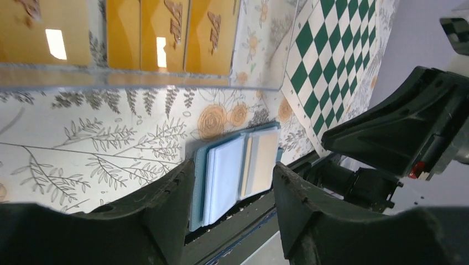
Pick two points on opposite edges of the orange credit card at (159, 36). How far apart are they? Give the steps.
True span ≈ 3.5 cm
Edges: (141, 36), (186, 36)
Apparent span = 186 - 141 = 45 px
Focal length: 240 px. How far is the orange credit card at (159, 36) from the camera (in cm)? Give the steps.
Distance = focal length · true span / apparent span = 240 · 3.5 / 45 = 18.7 cm
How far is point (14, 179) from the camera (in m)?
0.142
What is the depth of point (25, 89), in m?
0.133
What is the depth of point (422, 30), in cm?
61.7
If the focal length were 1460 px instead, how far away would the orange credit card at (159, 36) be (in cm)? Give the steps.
Distance = focal length · true span / apparent span = 1460 · 3.5 / 45 = 113.6 cm
